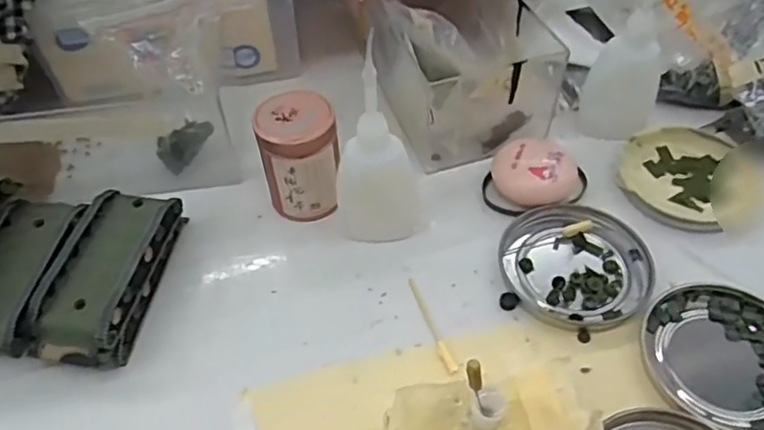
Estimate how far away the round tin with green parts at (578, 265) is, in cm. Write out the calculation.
Endpoints: (499, 268), (654, 268)
True size ≈ 8.5 cm
Apparent size = 654 - 499 = 155 px
Focal length ≈ 620 px
Depth = focal length · true size / apparent size = 620 · 8.5 / 155 = 34.0 cm
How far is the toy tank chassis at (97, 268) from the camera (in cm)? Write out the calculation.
Endpoints: (136, 196), (65, 362)
True size ≈ 9.5 cm
Apparent size = √((136 - 65)² + (362 - 196)²) = 181 px
Depth = focal length · true size / apparent size = 620 · 9.5 / 181 = 32.5 cm
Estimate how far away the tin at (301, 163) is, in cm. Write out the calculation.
Endpoints: (286, 92), (318, 219)
True size ≈ 7.6 cm
Apparent size = √((318 - 286)² + (219 - 92)²) = 131 px
Depth = focal length · true size / apparent size = 620 · 7.6 / 131 = 36.0 cm
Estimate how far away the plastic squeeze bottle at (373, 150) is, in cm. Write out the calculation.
Endpoints: (371, 29), (405, 238)
True size ≈ 11.1 cm
Apparent size = √((405 - 371)² + (238 - 29)²) = 212 px
Depth = focal length · true size / apparent size = 620 · 11.1 / 212 = 32.5 cm
